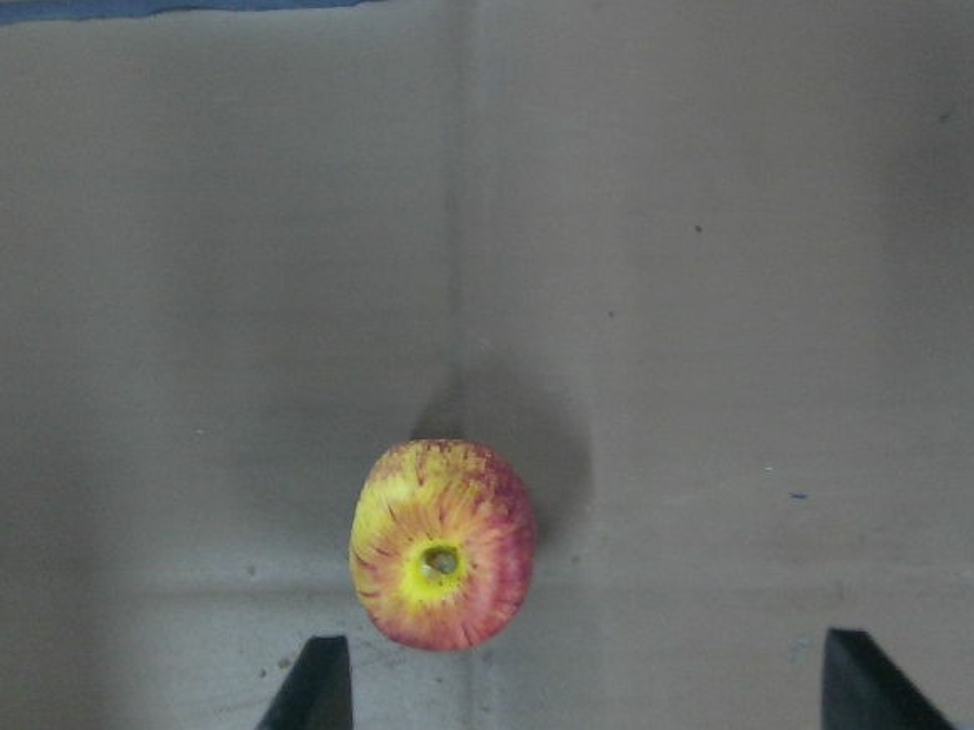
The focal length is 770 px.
Prompt: Where's the apple relative to you, gripper frame, all three ways?
Response: left by 3.8 centimetres / up by 0.1 centimetres / forward by 9.3 centimetres

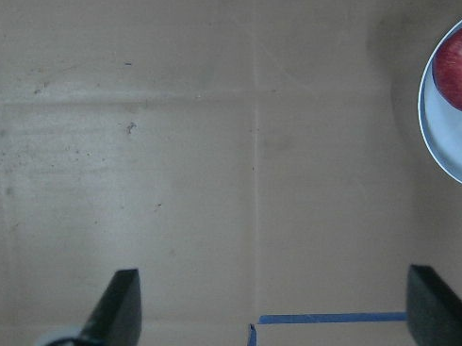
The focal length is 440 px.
Prompt: Where's the plate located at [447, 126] relative to you, gripper frame, all three ways?
Response: right by 18.4 centimetres / up by 2.8 centimetres / forward by 25.5 centimetres

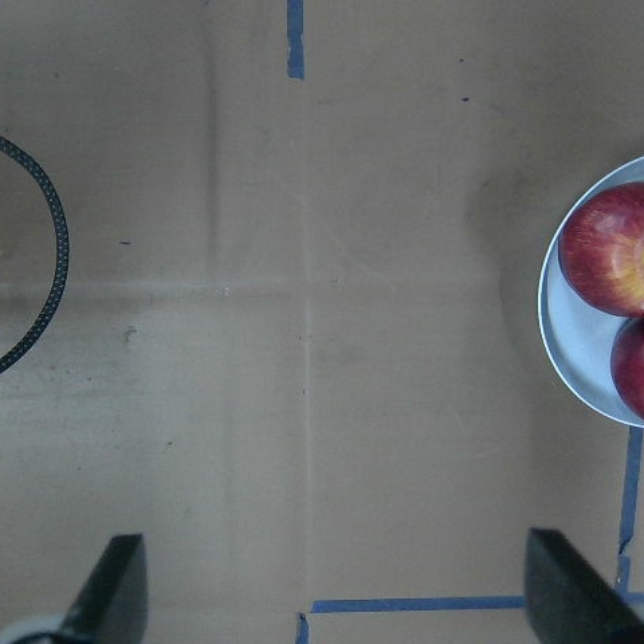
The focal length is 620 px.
Prompt: Where's the apple located at [636, 244] relative to you, gripper frame, all three ways?
Response: right by 18.1 centimetres / up by 8.4 centimetres / forward by 19.0 centimetres

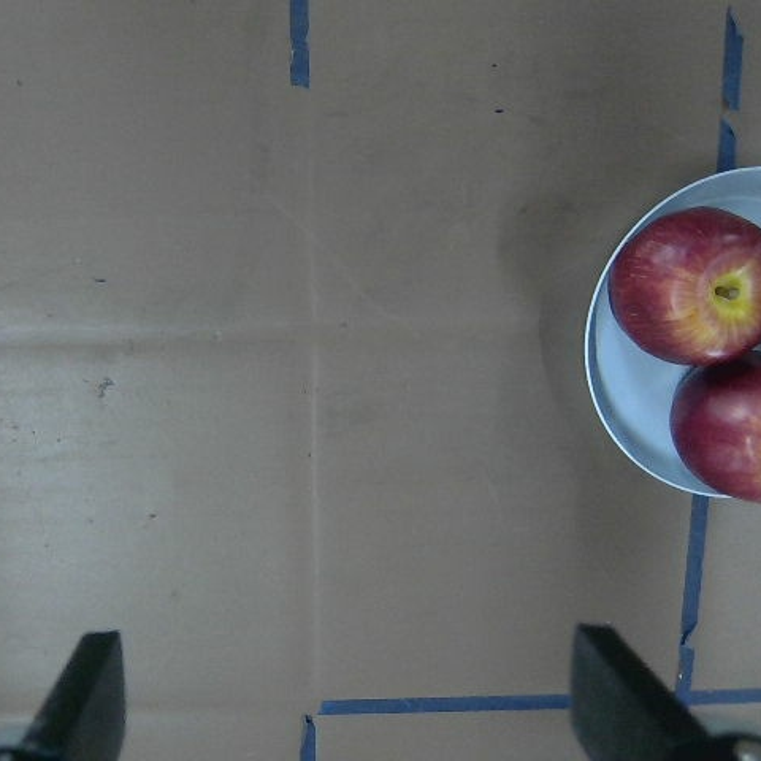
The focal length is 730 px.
Prompt: Where's the apple located at [699, 284] relative to you, gripper frame, all three ways?
Response: right by 18.1 centimetres / up by 8.6 centimetres / forward by 19.3 centimetres

